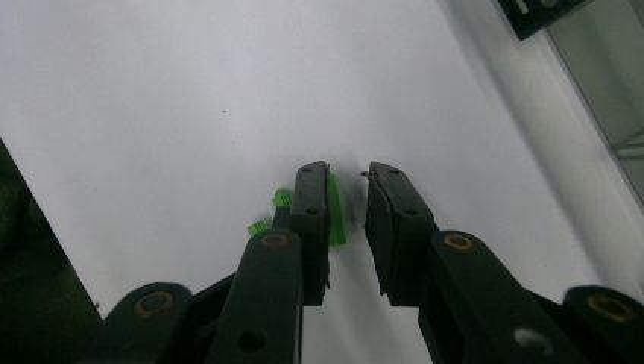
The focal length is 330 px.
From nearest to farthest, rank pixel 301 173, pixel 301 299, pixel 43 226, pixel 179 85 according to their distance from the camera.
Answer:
pixel 301 299 → pixel 301 173 → pixel 179 85 → pixel 43 226

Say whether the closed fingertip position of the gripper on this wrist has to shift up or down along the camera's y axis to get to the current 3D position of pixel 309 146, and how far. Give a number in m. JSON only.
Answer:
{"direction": "up", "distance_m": 0.019}

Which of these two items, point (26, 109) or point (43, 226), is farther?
point (43, 226)

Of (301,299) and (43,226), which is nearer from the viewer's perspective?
(301,299)

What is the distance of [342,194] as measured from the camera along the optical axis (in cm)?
11.4

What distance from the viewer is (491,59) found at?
0.357 ft

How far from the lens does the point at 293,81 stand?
0.113m

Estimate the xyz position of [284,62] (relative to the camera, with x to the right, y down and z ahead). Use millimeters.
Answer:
(-13, -41, 113)

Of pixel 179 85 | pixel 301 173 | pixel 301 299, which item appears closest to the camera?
pixel 301 299

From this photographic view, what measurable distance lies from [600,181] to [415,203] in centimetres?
7.8

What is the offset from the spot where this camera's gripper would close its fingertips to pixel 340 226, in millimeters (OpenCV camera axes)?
(-2, 9, 1)

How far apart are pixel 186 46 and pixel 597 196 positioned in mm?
148

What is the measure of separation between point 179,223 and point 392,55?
0.094m

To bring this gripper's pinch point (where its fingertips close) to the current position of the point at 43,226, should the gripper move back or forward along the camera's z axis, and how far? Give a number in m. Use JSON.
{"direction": "forward", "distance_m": 0.077}

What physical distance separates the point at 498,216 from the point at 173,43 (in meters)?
0.127

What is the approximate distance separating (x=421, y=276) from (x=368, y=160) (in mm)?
48

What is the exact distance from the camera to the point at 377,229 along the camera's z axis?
0.085 m

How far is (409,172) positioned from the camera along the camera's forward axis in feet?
0.367

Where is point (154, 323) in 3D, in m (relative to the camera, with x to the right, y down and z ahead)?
(-0.026, 0.023, 0.052)

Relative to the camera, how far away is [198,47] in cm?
11.4

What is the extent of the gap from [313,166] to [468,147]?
52mm

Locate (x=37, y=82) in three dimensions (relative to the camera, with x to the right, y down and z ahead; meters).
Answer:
(-0.102, -0.036, 0.118)

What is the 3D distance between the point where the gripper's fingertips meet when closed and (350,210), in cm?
0.4

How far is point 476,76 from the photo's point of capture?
0.109 metres

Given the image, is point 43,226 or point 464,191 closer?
point 464,191

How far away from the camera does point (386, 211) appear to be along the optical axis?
78mm

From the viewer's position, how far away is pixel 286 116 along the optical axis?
0.372 feet
